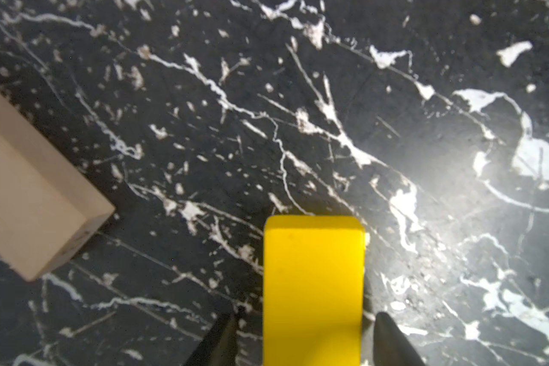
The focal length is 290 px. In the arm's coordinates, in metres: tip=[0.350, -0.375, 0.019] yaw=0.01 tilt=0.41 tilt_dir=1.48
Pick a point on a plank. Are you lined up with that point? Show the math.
Plank: at (311, 293)
Spot straight below the gripper: (307, 327)
Error right in the image ≈ 0.000 m
Error up in the image ≈ 0.021 m
Image right, in the arm's axes = (cos(yaw), sin(yaw)) = (cos(0.01), sin(0.01)) = (1.000, 0.010)
Image up, in the arm's axes = (-sin(yaw), cos(yaw)) = (-0.010, 1.000)
Move = error right × image right + error up × image up = 0.000 × (1.000, 0.010) + 0.021 × (-0.010, 1.000) = (0.000, 0.021) m
Target = tip + move = (0.350, -0.375) + (0.000, 0.021) = (0.350, -0.354) m
Length of the move = √(0.000² + 0.021²) = 0.021 m
Lined up (within 0.02 m)? 0.021 ≥ 0.02, so no
